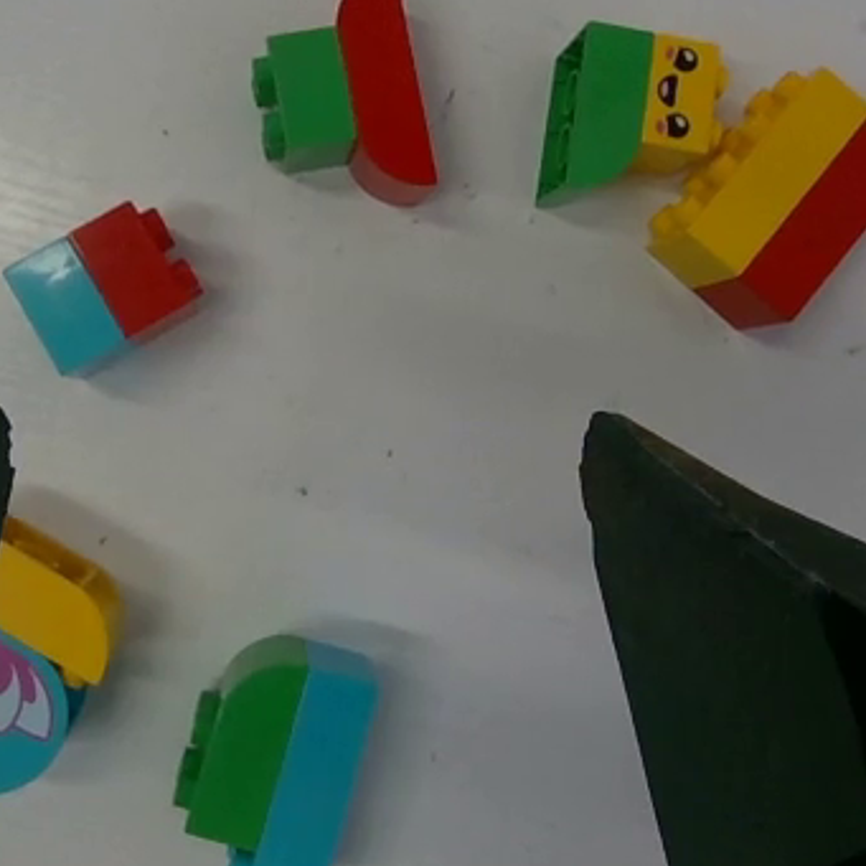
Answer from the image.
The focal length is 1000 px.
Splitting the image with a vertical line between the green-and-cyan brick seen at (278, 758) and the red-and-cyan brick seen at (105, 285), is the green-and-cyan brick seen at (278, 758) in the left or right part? right
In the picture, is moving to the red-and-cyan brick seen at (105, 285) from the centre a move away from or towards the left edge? towards
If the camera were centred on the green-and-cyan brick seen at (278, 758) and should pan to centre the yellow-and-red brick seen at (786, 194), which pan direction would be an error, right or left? left
